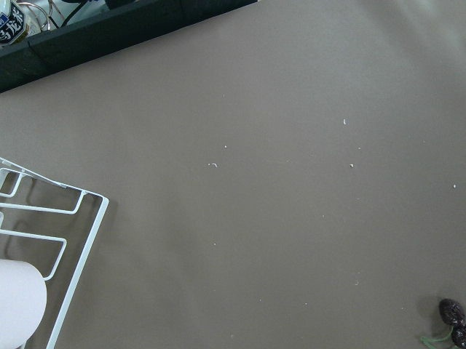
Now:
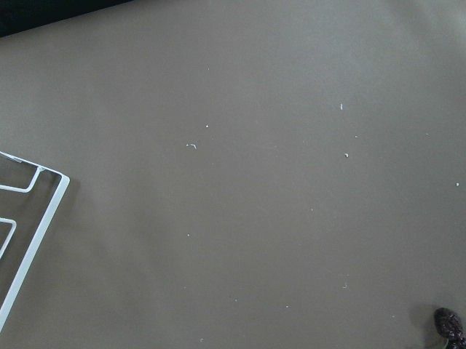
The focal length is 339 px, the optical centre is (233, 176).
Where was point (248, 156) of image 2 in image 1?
[263, 171]
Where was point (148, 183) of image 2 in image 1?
[177, 200]
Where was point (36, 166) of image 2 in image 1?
[79, 191]
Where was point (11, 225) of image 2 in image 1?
[62, 242]
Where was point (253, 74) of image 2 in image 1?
[263, 97]
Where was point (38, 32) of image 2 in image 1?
[72, 72]
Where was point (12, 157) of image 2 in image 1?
[59, 183]
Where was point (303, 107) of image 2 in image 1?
[310, 125]
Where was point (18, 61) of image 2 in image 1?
[57, 99]
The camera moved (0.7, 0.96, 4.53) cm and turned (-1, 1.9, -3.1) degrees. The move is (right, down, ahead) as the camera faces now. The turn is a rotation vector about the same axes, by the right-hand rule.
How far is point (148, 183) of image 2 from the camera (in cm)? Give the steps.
Match in image 1: (177, 200)
Lens distortion: small
Corrected for the turn = (177, 200) rotated by (1, -1.9, 3.1) degrees = (164, 191)
Parallax in x = 164 - 148 = 16 px
Pixels from centre = 164 - 233 = -69 px
Depth = (focal length * move right - pixels from centre * move ahead) / parallax = (339 * 0.7 - (-69) * 4.53) / 16 = (237.3 - (-312.57)) / 16 = 549.87 / 16 = 34.4 cm
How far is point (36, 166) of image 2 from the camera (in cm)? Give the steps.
Match in image 1: (79, 191)
Lens distortion: small
Corrected for the turn = (79, 191) rotated by (1, -1.9, 3.1) degrees = (65, 176)
Parallax in x = 65 - 36 = 29 px
Pixels from centre = 65 - 233 = -168 px
Depth = (focal length * move right - pixels from centre * move ahead) / parallax = (339 * 0.7 - (-168) * 4.53) / 29 = (237.3 - (-761.04)) / 29 = 998.34 / 29 = 34.4 cm
